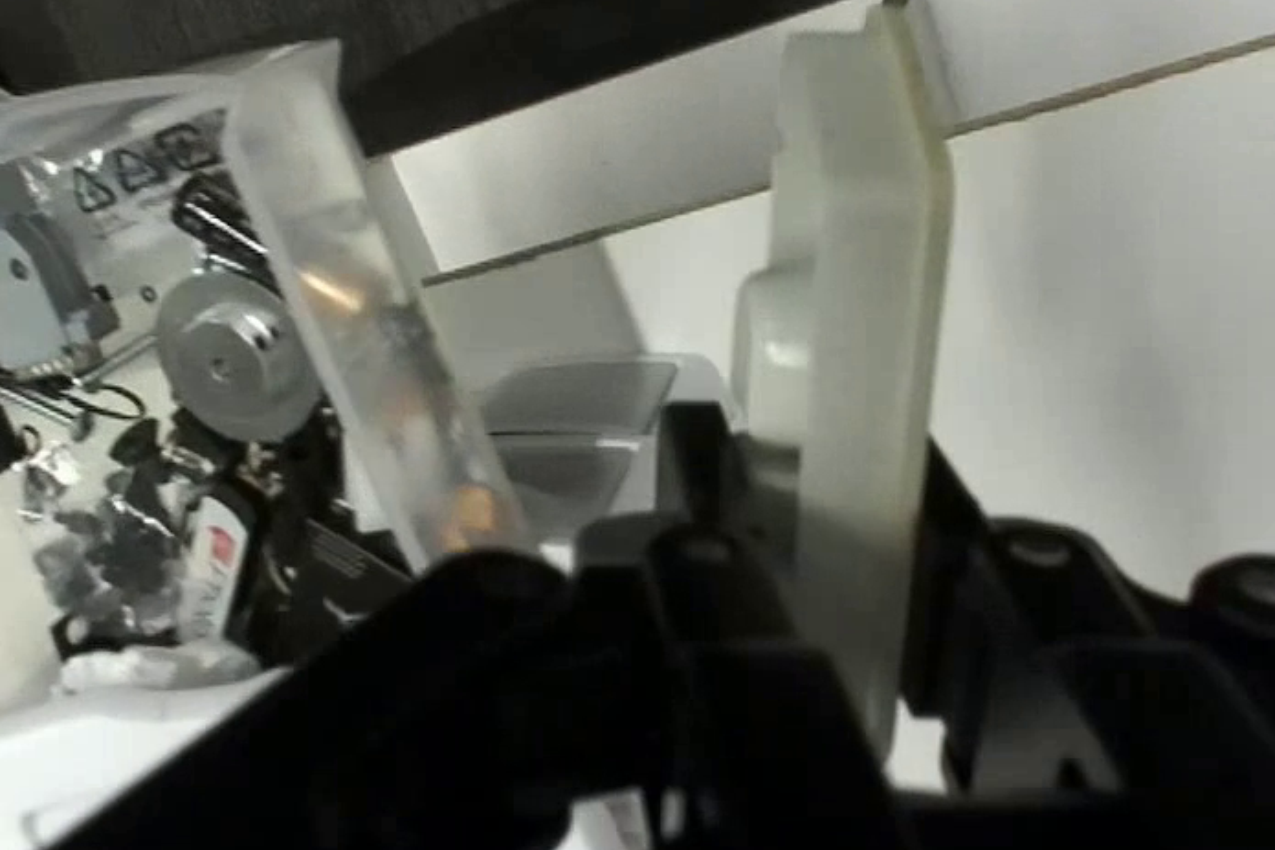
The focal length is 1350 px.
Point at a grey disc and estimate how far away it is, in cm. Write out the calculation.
Pixel: (237, 366)
Endpoints: (191, 276), (273, 440)
Apparent size = √((273 - 191)² + (440 - 276)²) = 183 px
Physical size ≈ 4.3 cm
Depth = focal length · physical size / apparent size = 1350 · 4.3 / 183 = 31.7 cm
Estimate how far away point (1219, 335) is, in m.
0.366
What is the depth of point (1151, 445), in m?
0.386
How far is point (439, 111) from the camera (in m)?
0.769
